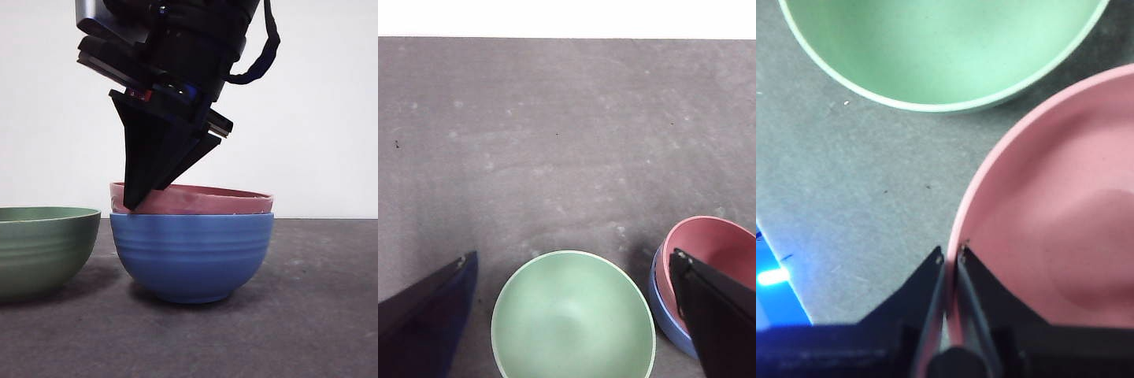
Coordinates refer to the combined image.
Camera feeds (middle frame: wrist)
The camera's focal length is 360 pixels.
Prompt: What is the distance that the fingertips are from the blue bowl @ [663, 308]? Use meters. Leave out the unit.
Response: 0.261

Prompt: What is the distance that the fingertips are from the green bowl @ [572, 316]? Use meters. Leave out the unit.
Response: 0.281

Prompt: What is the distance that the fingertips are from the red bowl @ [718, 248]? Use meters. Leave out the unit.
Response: 0.335

